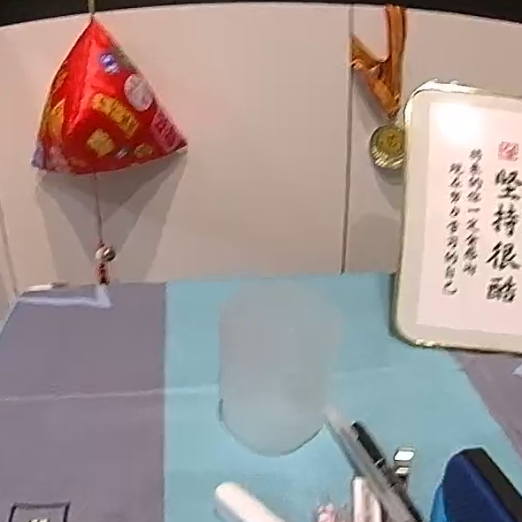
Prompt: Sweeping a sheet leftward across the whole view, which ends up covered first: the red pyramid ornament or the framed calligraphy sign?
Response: the framed calligraphy sign

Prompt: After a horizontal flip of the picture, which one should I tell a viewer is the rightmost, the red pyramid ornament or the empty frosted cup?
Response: the red pyramid ornament

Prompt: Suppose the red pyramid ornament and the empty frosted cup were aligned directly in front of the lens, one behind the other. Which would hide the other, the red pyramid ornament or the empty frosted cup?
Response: the empty frosted cup

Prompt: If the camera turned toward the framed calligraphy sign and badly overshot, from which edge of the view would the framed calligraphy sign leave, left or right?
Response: left

